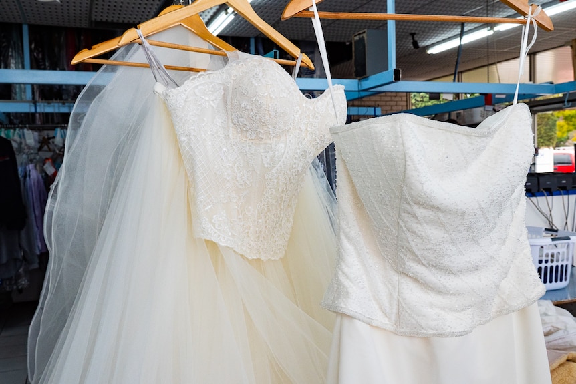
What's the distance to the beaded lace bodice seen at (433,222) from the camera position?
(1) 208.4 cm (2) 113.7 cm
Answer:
2
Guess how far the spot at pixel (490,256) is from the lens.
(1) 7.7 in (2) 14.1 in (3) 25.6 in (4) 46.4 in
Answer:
4
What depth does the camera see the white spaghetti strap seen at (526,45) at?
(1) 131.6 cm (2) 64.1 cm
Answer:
1
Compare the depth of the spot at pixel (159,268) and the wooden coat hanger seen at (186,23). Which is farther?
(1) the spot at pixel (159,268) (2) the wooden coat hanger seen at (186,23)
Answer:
2
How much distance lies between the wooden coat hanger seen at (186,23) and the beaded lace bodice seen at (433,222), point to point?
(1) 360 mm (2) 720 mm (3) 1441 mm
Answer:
2
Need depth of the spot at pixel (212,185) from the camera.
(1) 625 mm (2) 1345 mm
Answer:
2
